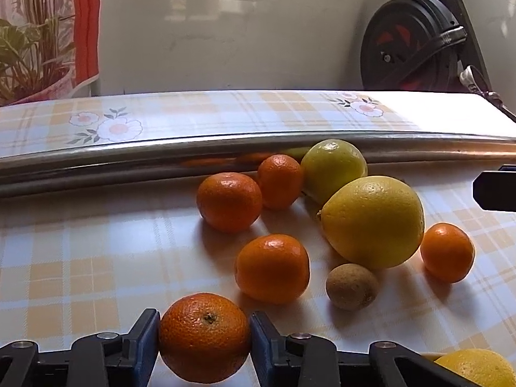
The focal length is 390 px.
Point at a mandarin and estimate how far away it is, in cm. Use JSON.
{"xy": [204, 337], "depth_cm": 12.6}
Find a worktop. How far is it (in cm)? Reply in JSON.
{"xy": [1, 250], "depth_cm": 21.2}
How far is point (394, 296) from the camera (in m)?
0.21
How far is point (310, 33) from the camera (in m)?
1.31
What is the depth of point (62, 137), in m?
0.30
